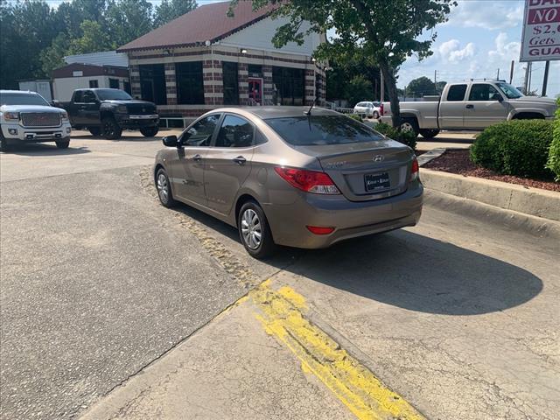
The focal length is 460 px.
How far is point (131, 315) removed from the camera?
4.09 metres

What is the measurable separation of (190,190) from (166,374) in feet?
12.4

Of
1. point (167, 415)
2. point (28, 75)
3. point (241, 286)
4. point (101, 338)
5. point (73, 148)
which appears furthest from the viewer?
point (28, 75)

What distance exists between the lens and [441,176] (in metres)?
7.91

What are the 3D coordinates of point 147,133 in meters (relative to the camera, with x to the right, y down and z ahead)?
(-6.07, -3.50, 21.20)

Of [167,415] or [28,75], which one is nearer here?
[167,415]

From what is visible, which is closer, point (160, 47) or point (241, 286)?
point (241, 286)

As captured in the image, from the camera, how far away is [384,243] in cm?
577

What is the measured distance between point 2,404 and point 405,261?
393cm

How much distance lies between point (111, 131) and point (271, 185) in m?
17.1

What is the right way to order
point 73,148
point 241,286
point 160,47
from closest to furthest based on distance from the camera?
point 241,286 → point 73,148 → point 160,47

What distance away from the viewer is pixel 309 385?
3039 millimetres

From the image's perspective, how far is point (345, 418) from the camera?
107 inches

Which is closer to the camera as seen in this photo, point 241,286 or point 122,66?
point 241,286

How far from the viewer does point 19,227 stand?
22.1ft

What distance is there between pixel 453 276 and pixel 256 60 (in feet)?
78.3

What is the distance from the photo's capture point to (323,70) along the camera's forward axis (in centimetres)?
3444

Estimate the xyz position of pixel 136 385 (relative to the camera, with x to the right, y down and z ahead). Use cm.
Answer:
(-96, 118, 311)

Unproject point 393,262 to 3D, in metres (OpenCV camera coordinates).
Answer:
(1.26, 0.58, 5.16)

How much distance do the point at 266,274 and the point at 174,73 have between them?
23.1m

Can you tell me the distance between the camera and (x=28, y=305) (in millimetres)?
4312

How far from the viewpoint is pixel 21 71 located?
56.9 meters

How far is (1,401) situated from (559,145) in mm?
6999
